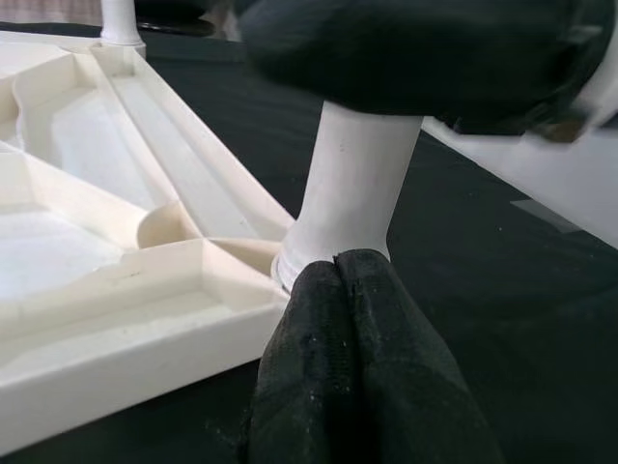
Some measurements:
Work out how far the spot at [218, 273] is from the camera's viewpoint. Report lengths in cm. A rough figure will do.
about 19 cm
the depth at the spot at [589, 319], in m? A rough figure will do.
about 0.32 m
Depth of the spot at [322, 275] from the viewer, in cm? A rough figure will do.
about 8 cm
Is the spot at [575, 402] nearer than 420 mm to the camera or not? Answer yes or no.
yes
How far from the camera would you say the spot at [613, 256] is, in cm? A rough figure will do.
about 43 cm
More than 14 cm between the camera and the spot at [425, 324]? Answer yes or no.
no
